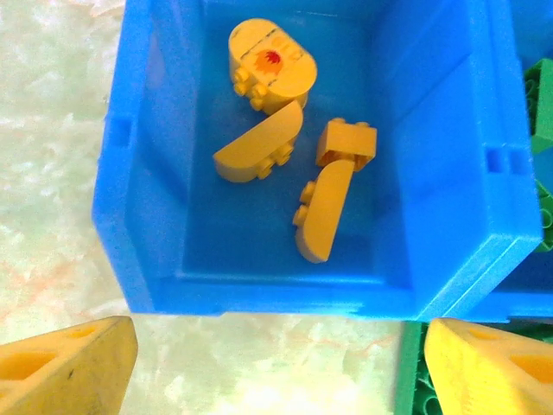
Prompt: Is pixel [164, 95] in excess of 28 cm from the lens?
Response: nope

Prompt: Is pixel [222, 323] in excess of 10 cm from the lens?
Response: yep

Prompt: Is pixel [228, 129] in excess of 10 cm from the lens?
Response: yep

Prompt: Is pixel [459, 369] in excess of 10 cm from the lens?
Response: nope

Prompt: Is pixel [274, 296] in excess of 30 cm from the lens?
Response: nope

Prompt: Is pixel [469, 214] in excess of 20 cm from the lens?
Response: nope

